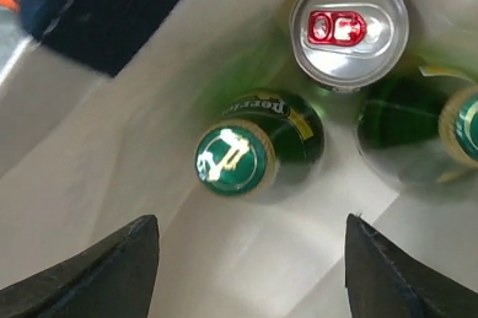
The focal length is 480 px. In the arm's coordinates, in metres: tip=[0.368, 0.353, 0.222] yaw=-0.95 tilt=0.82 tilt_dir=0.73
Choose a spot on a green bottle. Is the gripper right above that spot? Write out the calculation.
Green bottle: at (266, 141)
Where the gripper would land: (293, 175)
Offset right in the picture ≈ 0.002 m
Offset up in the picture ≈ 0.027 m
Picture right, in the arm's axes = (cos(yaw), sin(yaw)) = (cos(-0.95), sin(-0.95)) = (0.582, -0.813)
Picture up, in the arm's axes = (-sin(yaw), cos(yaw)) = (0.813, 0.582)
Move = offset right · picture right + offset up · picture up = 0.002 · (0.582, -0.813) + 0.027 · (0.813, 0.582) = (0.023, 0.014) m
Target = tip + move = (0.368, 0.353) + (0.023, 0.014) = (0.391, 0.367) m
Distance to move = √(0.023² + 0.014²) = 0.027 m
Lined up (within 0.02 m)? 0.027 ≥ 0.02, so no
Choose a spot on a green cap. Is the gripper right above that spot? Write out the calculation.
Green cap: at (236, 157)
Where the gripper would land: (293, 175)
Offset right in the picture ≈ -0.007 m
Offset up in the picture ≈ 0.021 m
Picture right, in the arm's axes = (cos(yaw), sin(yaw)) = (cos(-0.95), sin(-0.95)) = (0.582, -0.813)
Picture up, in the arm's axes = (-sin(yaw), cos(yaw)) = (0.813, 0.582)
Move = offset right · picture right + offset up · picture up = -0.007 · (0.582, -0.813) + 0.021 · (0.813, 0.582) = (0.013, 0.018) m
Target = tip + move = (0.368, 0.353) + (0.013, 0.018) = (0.381, 0.371) m
Distance to move = √(0.013² + 0.018²) = 0.022 m
Lined up (within 0.02 m)? 0.022 ≥ 0.02, so no
